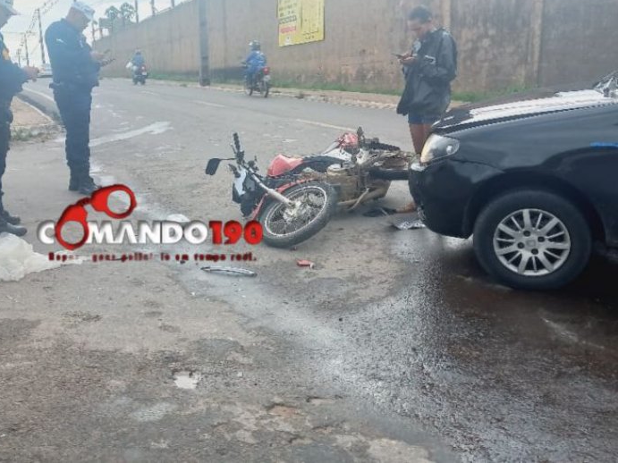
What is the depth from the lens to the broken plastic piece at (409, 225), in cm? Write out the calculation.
Opposite edges: (392, 226), (424, 223)
Actual size across the view: about 27.7 cm
Size in pixels = sqrt((424 - 392)^2 + (226 - 223)^2) = 32 px
Focal length: about 650 px
Depth = focal length * actual size / size in pixels = 650 * 27.7 / 32 = 562.7 cm
